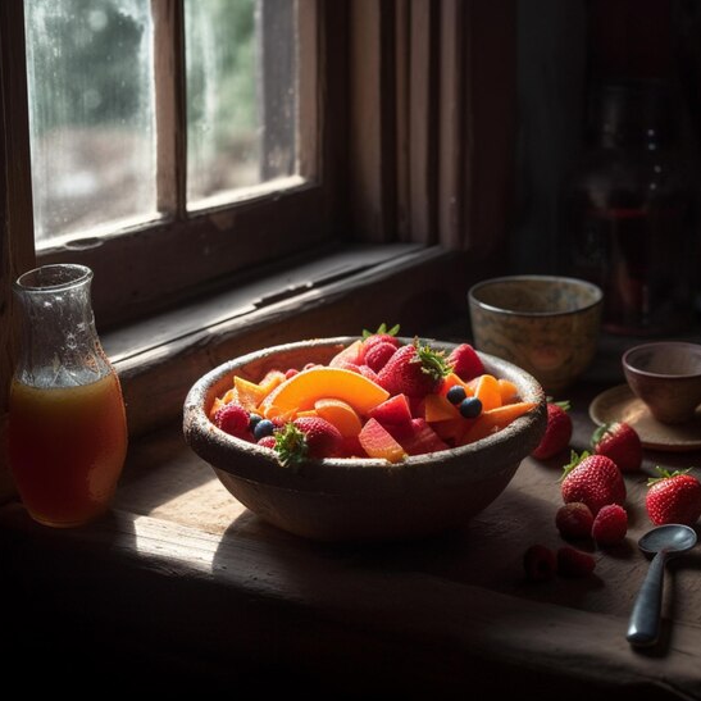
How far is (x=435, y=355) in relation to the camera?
1.19 metres

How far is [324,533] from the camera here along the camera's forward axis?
1122 millimetres

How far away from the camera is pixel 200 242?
62.3 inches

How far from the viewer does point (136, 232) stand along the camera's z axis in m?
1.49

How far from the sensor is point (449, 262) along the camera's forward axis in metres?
1.80

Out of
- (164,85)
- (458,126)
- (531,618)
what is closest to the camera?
(531,618)

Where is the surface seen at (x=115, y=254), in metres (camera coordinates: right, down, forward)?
(-0.26, -0.11, 1.47)

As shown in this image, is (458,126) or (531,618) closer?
(531,618)

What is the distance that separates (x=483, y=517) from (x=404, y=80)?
0.75m

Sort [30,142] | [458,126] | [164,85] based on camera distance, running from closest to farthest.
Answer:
1. [30,142]
2. [164,85]
3. [458,126]

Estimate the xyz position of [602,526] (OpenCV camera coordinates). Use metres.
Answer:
(0.22, 0.16, 1.17)

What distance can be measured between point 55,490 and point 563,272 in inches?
40.3

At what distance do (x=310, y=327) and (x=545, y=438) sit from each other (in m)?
0.35

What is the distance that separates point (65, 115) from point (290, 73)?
406mm

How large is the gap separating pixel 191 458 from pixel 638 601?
511 millimetres

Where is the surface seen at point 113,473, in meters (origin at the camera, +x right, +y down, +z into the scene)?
(-0.21, 0.11, 1.19)

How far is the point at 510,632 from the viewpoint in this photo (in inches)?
39.9

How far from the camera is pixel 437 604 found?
1.05 meters

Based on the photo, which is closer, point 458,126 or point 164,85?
point 164,85

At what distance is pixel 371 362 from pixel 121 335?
32cm

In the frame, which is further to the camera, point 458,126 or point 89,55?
point 458,126

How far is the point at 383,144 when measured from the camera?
5.87ft

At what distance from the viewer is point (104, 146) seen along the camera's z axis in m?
1.48
